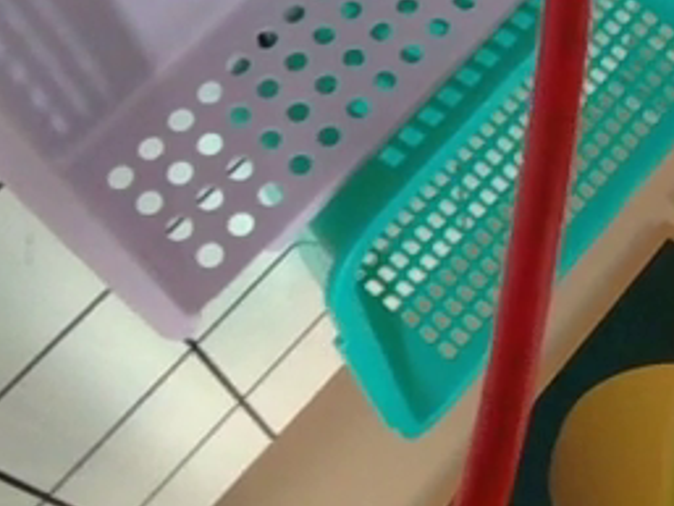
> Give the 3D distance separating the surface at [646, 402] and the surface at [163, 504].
0.349 m.
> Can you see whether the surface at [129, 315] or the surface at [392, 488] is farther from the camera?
The surface at [392, 488].
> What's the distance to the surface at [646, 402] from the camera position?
0.750 m.
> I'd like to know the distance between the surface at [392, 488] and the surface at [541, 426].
0.118 m.
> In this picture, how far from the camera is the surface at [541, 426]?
0.756 m.
